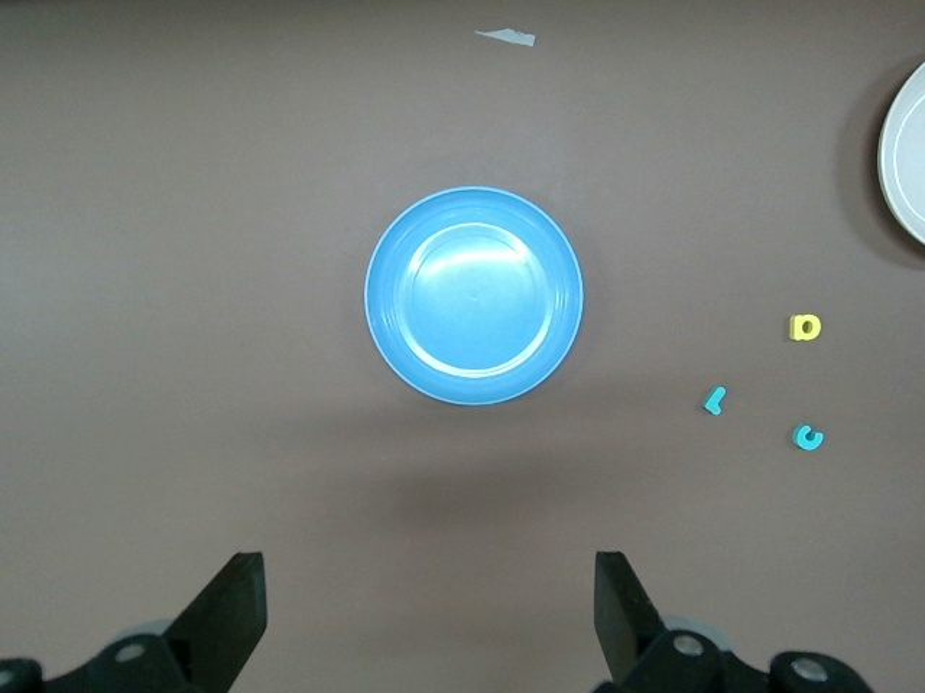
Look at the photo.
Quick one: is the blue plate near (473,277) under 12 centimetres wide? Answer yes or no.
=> No
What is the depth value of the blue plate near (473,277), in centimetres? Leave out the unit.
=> 52.1
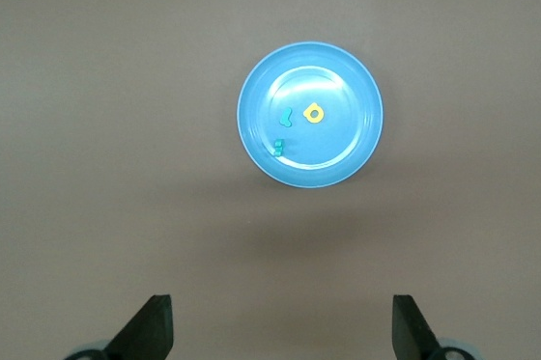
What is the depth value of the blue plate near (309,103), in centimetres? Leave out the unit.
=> 52.2
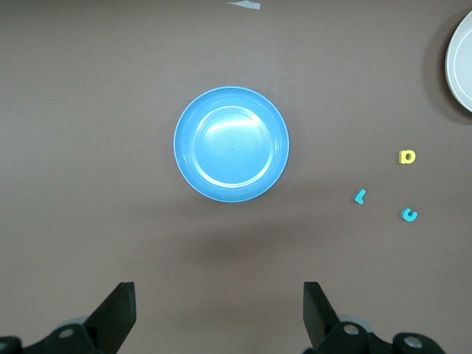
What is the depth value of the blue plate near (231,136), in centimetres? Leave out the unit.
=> 50.2
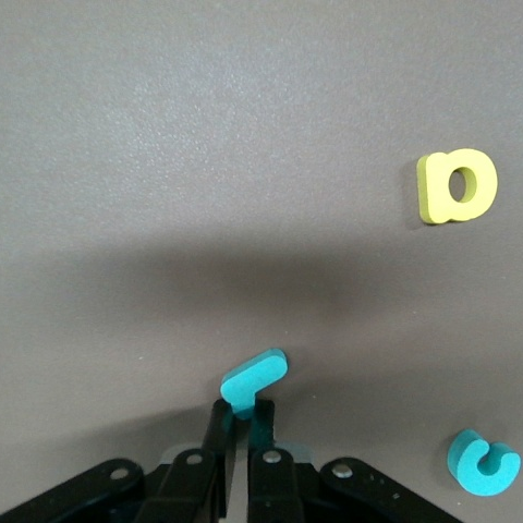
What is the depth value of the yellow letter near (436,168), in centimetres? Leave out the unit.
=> 14.3
